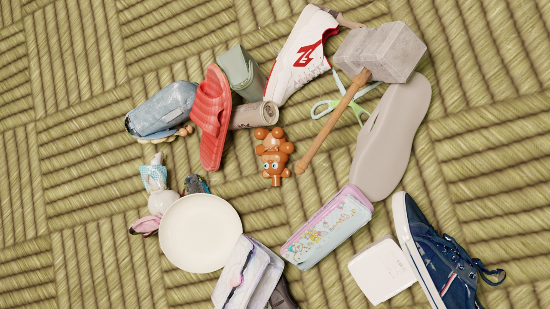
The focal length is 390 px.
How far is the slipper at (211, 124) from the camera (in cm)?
85.8
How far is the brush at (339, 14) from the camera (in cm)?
87.4
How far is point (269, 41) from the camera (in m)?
0.819
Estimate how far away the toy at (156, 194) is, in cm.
93.1
